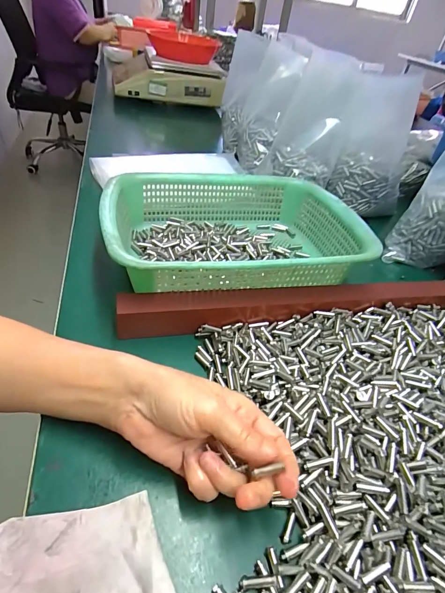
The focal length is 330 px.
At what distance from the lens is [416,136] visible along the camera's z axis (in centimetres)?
72.3

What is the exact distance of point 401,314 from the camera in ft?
1.295

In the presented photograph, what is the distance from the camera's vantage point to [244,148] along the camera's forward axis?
688mm

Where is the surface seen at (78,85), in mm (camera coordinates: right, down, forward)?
(-955, -1399, 2198)

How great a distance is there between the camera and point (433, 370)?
0.328 meters

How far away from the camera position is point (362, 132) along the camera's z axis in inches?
22.28

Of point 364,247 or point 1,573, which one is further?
point 364,247

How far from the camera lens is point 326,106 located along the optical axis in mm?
540

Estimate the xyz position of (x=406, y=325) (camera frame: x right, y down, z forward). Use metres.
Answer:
(0.206, 0.032, 0.371)

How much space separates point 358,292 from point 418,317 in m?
0.080

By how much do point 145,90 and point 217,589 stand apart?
110.3 cm

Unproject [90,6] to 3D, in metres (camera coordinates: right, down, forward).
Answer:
(-0.823, -1.804, 2.060)

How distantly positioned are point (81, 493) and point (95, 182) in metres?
0.497

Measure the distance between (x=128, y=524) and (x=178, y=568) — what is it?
40 millimetres

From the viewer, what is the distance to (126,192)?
17.32 inches

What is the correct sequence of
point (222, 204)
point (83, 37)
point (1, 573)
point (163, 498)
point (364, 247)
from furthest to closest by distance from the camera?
point (83, 37), point (222, 204), point (364, 247), point (163, 498), point (1, 573)

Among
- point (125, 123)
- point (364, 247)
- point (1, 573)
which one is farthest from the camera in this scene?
point (125, 123)

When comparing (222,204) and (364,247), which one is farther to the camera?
(222,204)

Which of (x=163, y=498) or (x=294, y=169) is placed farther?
(x=294, y=169)

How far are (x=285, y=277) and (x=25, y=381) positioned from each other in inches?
9.95

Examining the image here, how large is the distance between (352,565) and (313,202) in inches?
16.15

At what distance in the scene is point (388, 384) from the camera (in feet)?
0.976

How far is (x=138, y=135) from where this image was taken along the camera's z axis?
3.468 feet
